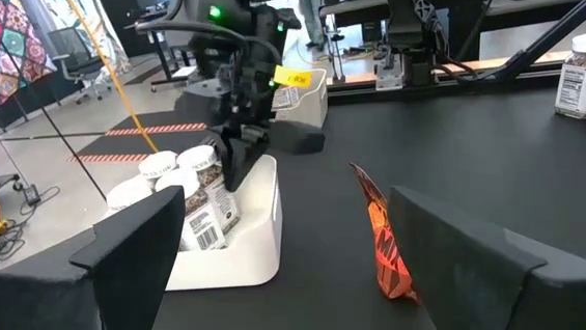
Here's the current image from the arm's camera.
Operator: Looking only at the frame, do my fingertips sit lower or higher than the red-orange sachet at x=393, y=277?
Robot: The fingertips are higher in the frame.
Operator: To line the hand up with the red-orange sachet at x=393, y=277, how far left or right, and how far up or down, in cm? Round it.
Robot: Move 11 centimeters to the right and 15 centimeters down.
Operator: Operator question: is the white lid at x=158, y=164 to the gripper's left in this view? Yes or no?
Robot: yes
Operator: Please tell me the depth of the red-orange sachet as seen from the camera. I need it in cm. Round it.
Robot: Looks like 28 centimeters.
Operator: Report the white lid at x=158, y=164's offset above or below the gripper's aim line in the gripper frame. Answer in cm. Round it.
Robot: In the tool frame, the vertical correction needed to align with the white lid at x=158, y=164 is 9 centimeters down.
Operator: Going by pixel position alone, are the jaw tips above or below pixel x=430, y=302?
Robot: In the photo, the jaw tips are above pixel x=430, y=302.
